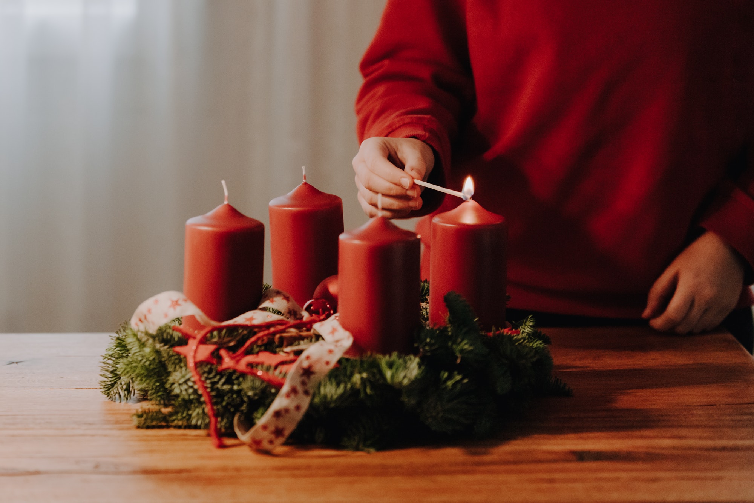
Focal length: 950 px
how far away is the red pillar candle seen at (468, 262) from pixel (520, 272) 305 millimetres.
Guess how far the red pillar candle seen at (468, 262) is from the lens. 849 millimetres.
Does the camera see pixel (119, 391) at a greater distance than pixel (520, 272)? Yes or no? No.
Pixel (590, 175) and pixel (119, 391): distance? 581 millimetres.
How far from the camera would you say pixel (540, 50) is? 1085 millimetres.
